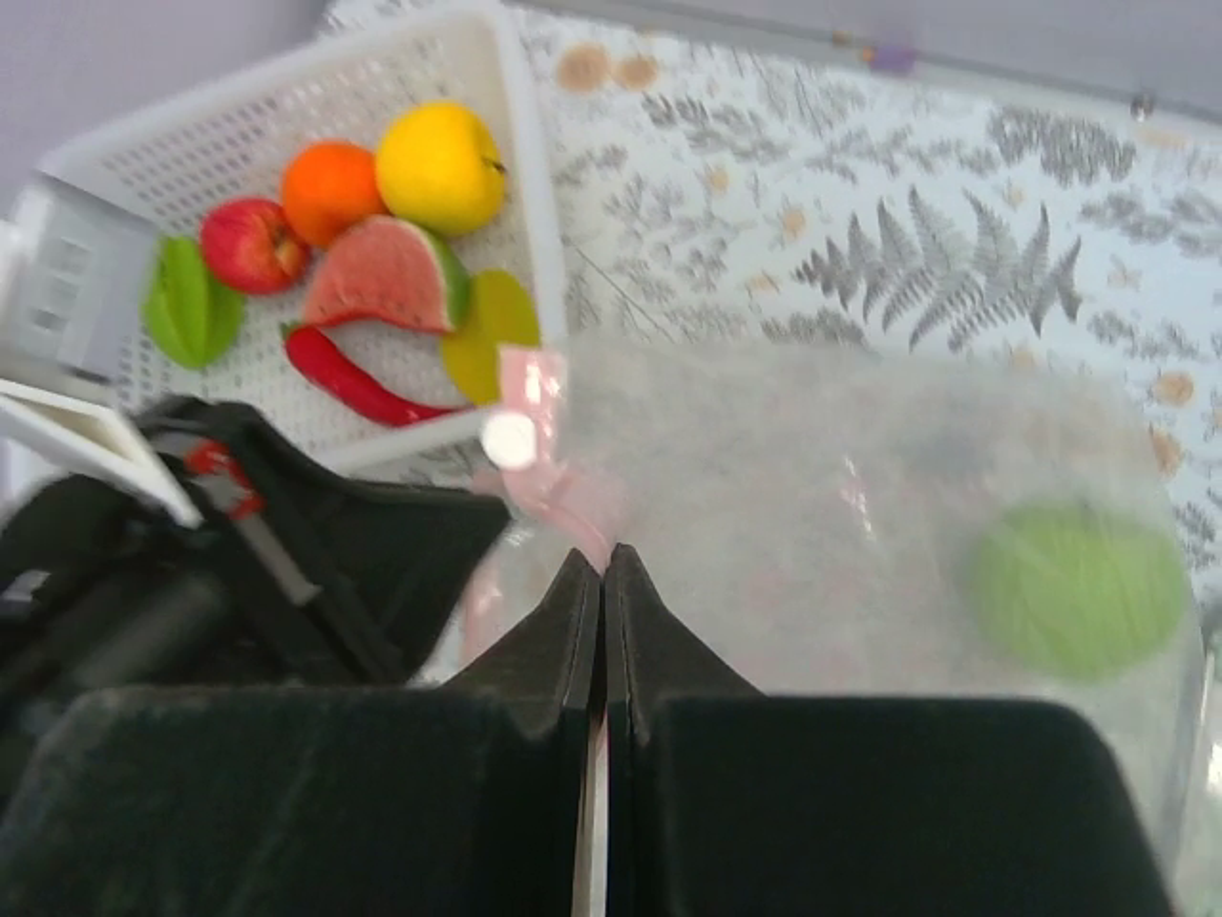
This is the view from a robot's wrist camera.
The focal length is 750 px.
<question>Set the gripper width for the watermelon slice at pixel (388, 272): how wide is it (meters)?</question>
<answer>0.062</answer>
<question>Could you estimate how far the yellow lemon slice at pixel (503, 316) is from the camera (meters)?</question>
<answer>0.431</answer>
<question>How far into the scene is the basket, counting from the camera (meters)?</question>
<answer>0.489</answer>
